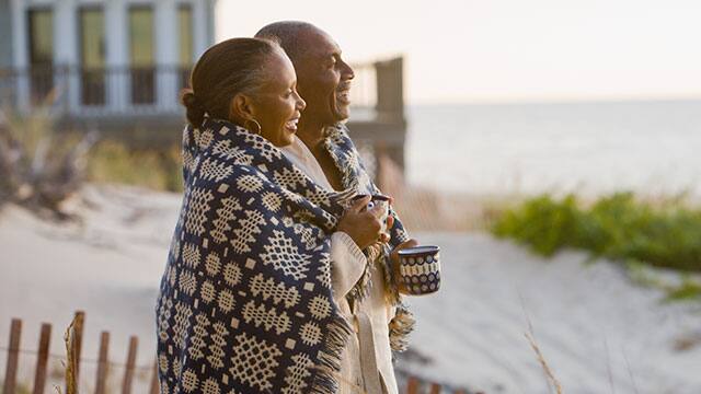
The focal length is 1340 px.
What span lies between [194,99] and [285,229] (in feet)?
1.34

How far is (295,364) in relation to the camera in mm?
3000

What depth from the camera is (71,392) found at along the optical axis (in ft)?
10.8

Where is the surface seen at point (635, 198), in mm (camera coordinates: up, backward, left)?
(-17, -14133, -3003)

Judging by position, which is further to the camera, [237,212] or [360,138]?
[360,138]

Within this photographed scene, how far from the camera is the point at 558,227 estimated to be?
12594 mm

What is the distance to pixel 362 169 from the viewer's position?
138 inches

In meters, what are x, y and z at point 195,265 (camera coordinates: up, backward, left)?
(-0.16, -3.05, 0.35)

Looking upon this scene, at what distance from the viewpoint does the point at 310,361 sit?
3004 millimetres

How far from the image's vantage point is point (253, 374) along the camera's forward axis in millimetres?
2998

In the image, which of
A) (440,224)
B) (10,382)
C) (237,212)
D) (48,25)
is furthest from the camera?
(48,25)

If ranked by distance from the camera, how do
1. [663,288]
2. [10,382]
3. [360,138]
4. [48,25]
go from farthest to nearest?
[48,25], [360,138], [663,288], [10,382]

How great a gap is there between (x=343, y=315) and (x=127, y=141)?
1760cm

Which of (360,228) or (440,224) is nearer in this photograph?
(360,228)

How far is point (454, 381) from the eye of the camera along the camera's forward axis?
8625 mm

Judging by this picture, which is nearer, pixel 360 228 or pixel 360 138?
pixel 360 228

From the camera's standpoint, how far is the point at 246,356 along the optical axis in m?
3.00

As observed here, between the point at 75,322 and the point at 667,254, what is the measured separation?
934 centimetres

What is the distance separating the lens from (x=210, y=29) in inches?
903

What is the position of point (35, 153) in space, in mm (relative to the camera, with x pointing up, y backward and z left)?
(393, -12211, 2864)

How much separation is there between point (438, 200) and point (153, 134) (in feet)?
19.2

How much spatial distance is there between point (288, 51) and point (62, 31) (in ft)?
66.2

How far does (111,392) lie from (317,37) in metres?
3.52
